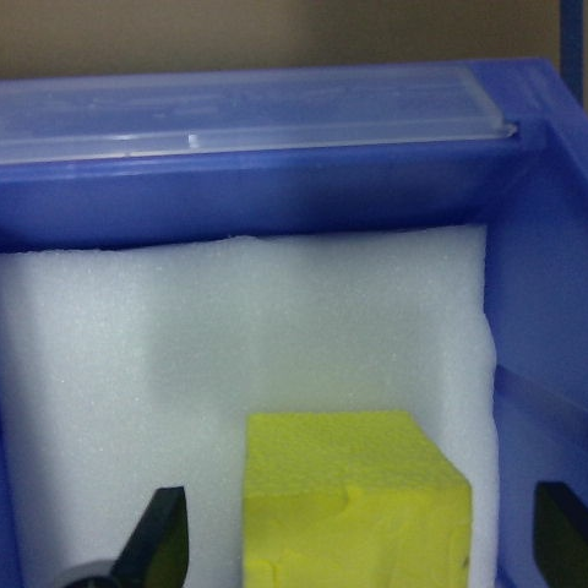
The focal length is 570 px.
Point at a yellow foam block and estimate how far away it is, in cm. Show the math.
Position in the image: (355, 502)
Edge pixels: (244, 499), (469, 499)
Apparent span = 469 - 244 = 225 px
True span ≈ 5.8 cm
Distance = focal length · true span / apparent span = 570 · 5.8 / 225 = 14.7 cm
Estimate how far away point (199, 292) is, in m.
0.193
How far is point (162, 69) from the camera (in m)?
0.214
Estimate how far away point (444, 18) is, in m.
0.222
